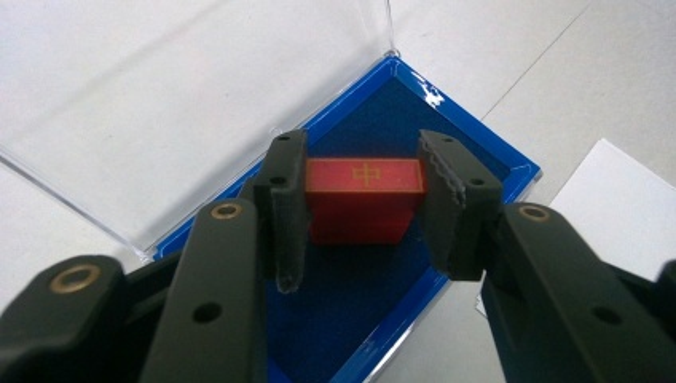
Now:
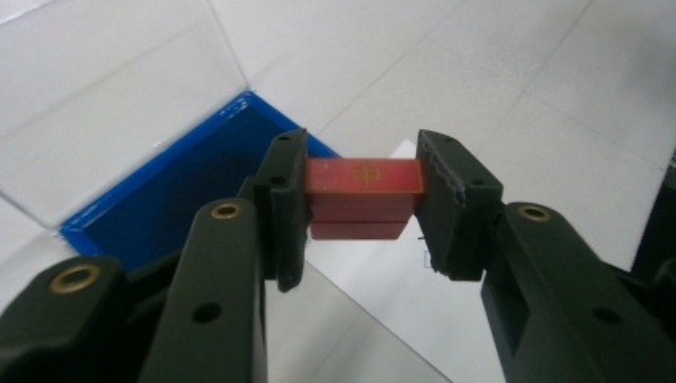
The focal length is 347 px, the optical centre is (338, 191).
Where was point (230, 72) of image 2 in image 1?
[353, 25]
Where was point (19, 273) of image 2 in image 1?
hidden
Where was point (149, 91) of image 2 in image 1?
[244, 47]
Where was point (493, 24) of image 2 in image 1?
out of view
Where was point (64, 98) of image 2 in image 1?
[135, 51]
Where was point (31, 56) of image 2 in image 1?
out of view
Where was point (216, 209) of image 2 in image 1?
on the gripper
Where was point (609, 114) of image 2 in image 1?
out of view
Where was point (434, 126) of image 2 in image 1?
[637, 120]
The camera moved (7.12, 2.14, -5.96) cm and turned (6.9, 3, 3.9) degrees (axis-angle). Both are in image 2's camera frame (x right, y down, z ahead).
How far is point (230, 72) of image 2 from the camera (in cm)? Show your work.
Same point in image 1: (353, 25)
Lens distortion: small
Without the rotation = (353, 25) rotated by (-6.9, -3, -3.9) degrees = (325, 74)
Disparity in x = 325 - 230 = 95 px
Pixels from centre = 325 - 338 = -13 px
Depth = (focal length · move right - pixels from centre · move ahead) / disparity = (347 · 7.12 - (-13) · (-5.96)) / 95 = (2470.64 - 77.48) / 95 = 2393.16 / 95 = 25.2 cm
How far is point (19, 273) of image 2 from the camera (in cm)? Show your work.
Same point in image 1: hidden, so can't triangulate
Estimated depth ≈ 17.9 cm
